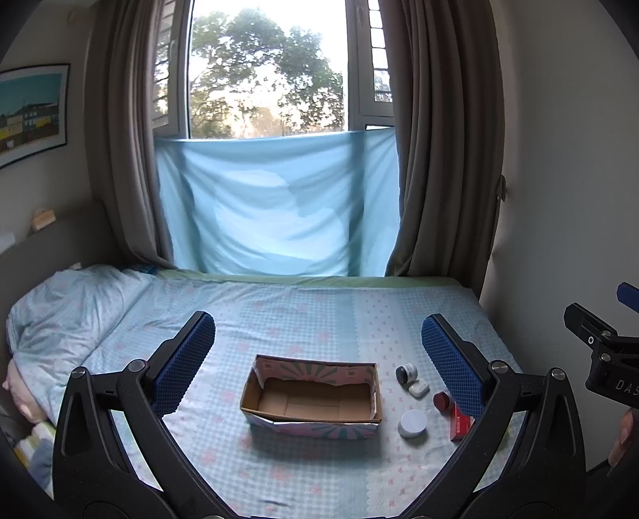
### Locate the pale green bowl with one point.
not in this picture

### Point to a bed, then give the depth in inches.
[304, 319], 33.5 inches

